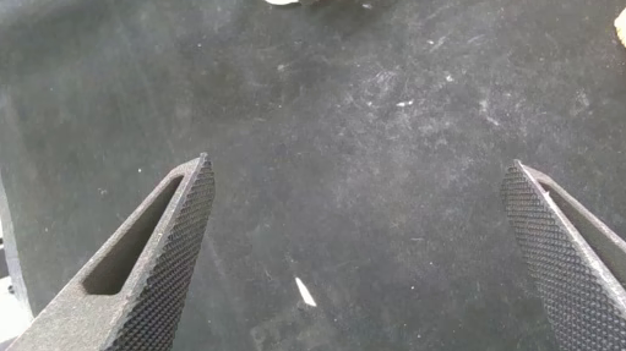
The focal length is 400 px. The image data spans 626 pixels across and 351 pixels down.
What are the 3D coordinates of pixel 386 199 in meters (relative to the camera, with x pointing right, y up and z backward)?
(0.049, -0.017, -0.264)

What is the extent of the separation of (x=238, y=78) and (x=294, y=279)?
17.5 centimetres

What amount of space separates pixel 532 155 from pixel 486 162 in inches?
1.11

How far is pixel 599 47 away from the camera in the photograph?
27.0cm

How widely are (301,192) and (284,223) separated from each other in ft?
0.081

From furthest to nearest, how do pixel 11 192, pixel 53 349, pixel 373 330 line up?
pixel 11 192, pixel 373 330, pixel 53 349

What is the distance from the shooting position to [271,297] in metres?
0.257

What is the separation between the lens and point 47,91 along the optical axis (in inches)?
15.26

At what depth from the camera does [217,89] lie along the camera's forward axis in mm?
337

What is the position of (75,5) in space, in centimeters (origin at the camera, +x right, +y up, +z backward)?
(-24.8, 17.7, -42.9)

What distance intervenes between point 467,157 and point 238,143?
0.168 metres

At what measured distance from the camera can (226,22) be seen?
1.204 feet

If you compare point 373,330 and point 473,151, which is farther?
point 473,151

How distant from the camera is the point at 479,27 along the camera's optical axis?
11.79 inches

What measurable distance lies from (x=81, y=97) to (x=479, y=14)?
350mm

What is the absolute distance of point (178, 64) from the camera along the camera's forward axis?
1.180ft

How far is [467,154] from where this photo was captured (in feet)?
0.863

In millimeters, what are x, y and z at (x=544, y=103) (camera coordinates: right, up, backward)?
(157, 49, -264)

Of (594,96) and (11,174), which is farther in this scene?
(11,174)

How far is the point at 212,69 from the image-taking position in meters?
0.348

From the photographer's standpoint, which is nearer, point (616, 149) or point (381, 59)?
point (616, 149)

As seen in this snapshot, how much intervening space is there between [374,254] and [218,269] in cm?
10.7

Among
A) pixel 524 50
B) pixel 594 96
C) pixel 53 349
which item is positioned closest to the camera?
pixel 53 349
